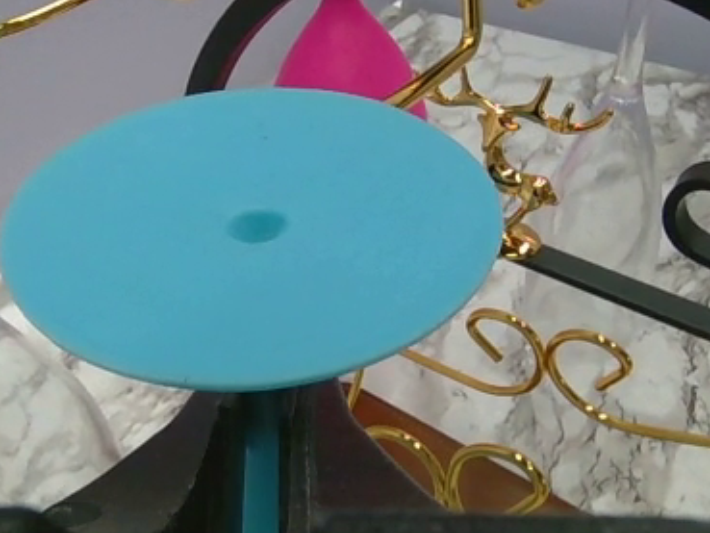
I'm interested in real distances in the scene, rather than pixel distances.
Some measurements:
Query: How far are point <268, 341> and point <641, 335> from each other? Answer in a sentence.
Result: The direct distance between point <268, 341> and point <641, 335> works out to 41.5 centimeters.
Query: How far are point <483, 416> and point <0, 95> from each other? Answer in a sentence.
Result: The direct distance between point <483, 416> and point <0, 95> works out to 36.7 centimeters.
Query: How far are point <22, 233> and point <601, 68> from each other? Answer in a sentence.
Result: The direct distance between point <22, 233> and point <601, 68> works out to 70.1 centimeters.
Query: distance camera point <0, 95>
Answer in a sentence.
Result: Seen from the camera, point <0, 95> lies at a depth of 48.4 centimeters.
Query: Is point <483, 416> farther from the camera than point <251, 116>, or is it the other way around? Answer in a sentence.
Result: Comparing point <483, 416> with point <251, 116>, the object at greater depth is point <483, 416>.
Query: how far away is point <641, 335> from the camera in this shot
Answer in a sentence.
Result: The distance from the camera to point <641, 335> is 46.4 centimeters.
